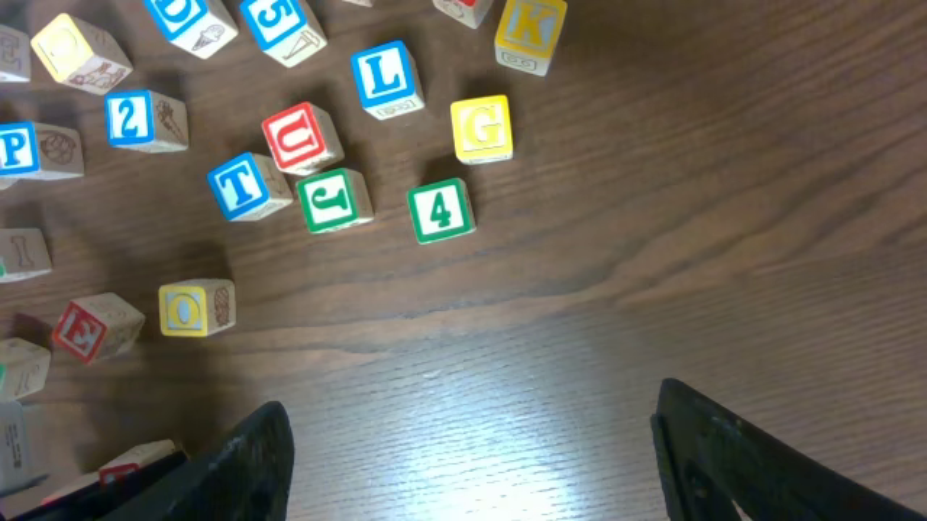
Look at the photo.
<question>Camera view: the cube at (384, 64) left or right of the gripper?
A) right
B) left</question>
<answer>B)</answer>
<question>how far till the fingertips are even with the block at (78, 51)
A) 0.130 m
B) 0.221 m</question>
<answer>B)</answer>
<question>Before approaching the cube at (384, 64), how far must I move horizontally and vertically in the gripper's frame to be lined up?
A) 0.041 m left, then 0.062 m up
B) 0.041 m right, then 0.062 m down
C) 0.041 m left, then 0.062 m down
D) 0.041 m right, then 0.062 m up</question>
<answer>A)</answer>
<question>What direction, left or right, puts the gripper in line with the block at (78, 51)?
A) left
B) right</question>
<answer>A)</answer>
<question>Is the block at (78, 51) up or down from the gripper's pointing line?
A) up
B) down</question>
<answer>A)</answer>
